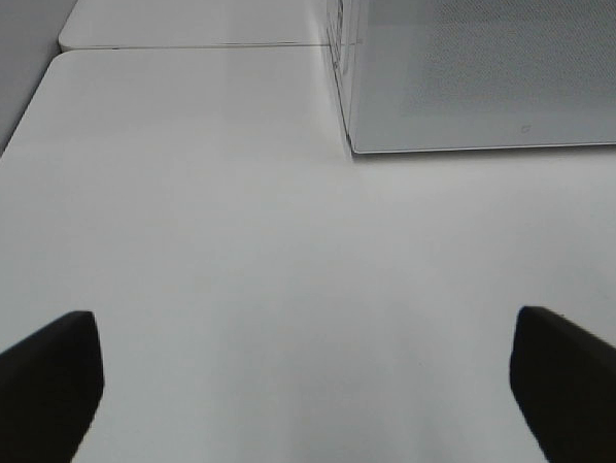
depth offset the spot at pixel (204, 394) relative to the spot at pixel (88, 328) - 9.2 in
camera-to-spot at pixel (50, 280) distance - 16.4 in
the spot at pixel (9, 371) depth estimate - 3.5 in
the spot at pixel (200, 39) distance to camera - 25.9 in
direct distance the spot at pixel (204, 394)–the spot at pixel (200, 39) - 18.9 in
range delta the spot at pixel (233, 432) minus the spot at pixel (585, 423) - 9.3 in
